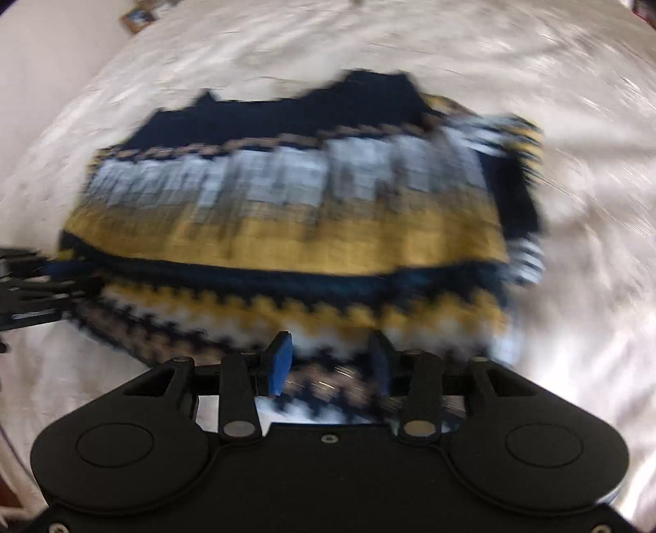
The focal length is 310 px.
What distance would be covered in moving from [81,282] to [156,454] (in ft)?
0.816

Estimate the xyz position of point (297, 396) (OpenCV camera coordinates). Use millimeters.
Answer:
(-17, 64, 143)

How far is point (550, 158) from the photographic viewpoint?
0.173m

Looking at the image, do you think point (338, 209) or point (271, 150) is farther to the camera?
point (271, 150)

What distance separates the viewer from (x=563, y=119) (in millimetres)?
184

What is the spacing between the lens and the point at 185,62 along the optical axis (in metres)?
0.390

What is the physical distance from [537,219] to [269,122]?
0.691 ft

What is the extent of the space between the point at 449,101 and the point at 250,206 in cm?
17.6

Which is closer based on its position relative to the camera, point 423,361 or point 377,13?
point 423,361

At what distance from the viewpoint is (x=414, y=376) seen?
79 mm

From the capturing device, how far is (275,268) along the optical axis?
0.171 meters

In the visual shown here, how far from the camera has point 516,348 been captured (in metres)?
0.130

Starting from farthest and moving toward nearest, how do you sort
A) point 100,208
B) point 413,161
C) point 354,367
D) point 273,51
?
point 273,51, point 100,208, point 413,161, point 354,367

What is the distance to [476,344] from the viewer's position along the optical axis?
129 millimetres

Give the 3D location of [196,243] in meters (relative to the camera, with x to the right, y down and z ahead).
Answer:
(-0.090, -0.017, 0.190)

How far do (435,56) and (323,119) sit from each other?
160 millimetres

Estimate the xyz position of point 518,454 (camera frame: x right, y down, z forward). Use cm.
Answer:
(3.6, 3.6, 4.2)

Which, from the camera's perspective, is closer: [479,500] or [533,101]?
[479,500]

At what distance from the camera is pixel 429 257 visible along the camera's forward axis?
0.152 metres

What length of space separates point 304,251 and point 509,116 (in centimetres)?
19.8

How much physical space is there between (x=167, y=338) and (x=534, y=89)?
0.371m

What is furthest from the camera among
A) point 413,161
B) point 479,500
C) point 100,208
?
point 100,208

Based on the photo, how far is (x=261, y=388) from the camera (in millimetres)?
88
